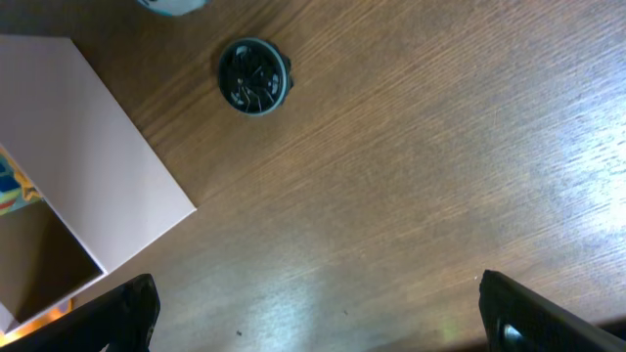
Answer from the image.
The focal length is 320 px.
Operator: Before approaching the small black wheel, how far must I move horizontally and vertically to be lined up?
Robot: 39 millimetres left; 47 millimetres up
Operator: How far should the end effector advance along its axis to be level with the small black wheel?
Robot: 158 millimetres
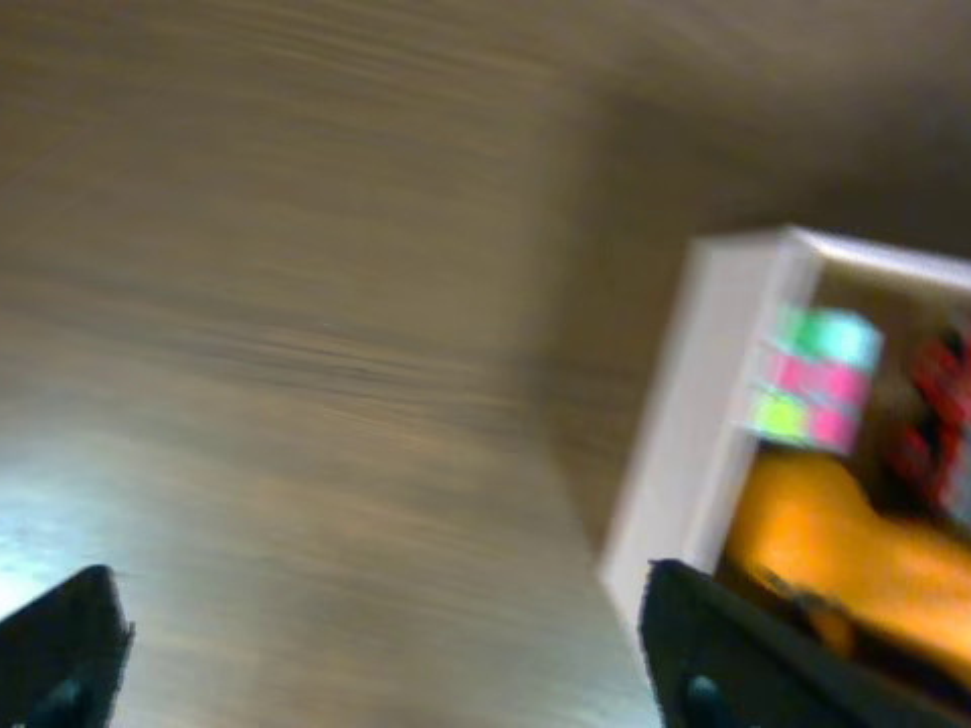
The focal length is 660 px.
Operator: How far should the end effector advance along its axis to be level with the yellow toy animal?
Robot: 140 millimetres
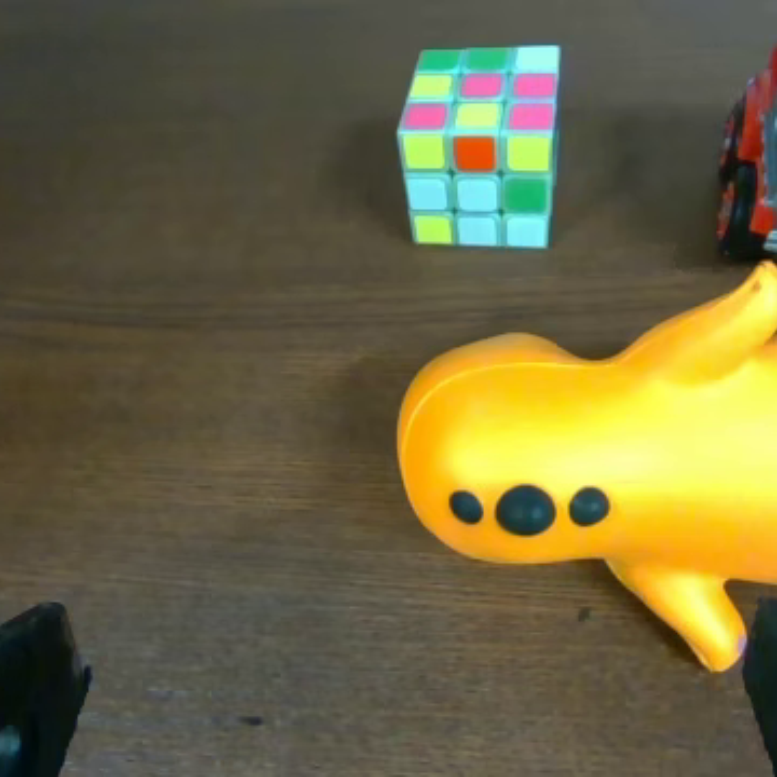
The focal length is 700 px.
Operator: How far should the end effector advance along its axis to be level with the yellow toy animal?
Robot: 69 millimetres
